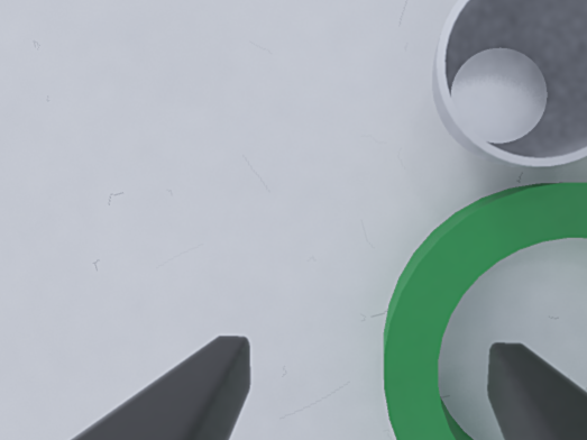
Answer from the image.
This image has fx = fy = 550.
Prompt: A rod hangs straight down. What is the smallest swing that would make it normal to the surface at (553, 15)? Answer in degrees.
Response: 82

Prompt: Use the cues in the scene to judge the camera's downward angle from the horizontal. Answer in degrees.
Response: 80

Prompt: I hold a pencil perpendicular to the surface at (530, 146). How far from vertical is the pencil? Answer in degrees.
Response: 75

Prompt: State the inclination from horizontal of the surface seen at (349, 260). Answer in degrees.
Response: 0

